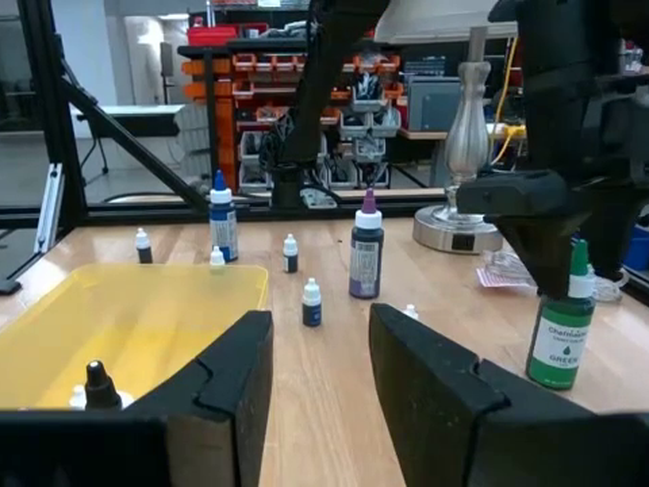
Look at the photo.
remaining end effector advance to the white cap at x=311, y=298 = 28.3 cm.
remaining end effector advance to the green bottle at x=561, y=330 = 18.5 cm.
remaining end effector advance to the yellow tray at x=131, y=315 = 28.7 cm.
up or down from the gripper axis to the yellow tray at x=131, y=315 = Down.
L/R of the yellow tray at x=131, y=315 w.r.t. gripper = Left.
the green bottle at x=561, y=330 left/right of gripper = Right.
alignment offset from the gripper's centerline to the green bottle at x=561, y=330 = Right: 19.9 cm / down: 11.7 cm.
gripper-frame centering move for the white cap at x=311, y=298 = Right: 2.0 cm / down: 14.1 cm.
